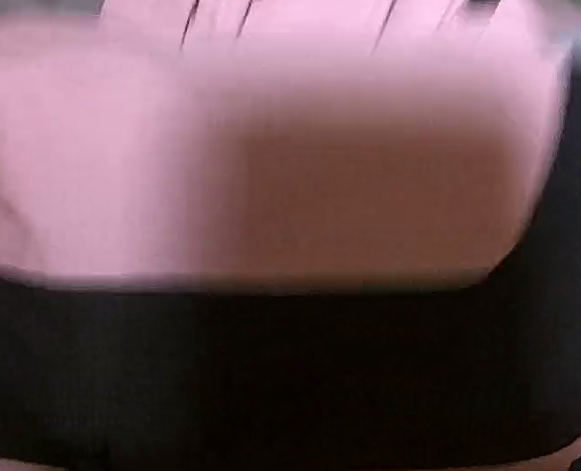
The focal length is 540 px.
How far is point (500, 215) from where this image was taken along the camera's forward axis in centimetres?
12.5

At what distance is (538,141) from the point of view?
0.131 metres

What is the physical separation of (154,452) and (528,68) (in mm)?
137

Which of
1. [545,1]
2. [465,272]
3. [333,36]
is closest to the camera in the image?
[465,272]

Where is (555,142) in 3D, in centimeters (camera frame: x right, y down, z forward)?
(6.9, -2.6, 13.0)

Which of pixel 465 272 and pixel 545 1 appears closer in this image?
pixel 465 272

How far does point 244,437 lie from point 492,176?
0.279ft

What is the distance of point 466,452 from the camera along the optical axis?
107mm

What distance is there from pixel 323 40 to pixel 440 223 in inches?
5.73

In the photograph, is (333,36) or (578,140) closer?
(578,140)

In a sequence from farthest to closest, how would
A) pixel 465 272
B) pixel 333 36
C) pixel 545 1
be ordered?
pixel 545 1 > pixel 333 36 > pixel 465 272

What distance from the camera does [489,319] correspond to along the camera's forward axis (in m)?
0.117

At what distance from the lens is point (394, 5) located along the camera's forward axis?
0.799 ft

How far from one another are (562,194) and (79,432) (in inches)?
5.07

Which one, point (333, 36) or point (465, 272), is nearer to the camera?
point (465, 272)

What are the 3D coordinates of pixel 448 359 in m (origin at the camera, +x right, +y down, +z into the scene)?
(0.035, 0.027, 0.114)

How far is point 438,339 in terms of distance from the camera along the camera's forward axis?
0.116 metres

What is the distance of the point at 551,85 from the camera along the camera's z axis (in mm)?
136

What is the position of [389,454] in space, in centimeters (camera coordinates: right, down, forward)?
(2.1, 4.6, 10.7)

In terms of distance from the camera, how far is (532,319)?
11.6cm

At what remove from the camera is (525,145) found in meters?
0.130

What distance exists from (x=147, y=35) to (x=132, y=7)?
27mm

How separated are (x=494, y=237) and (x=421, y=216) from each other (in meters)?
0.018
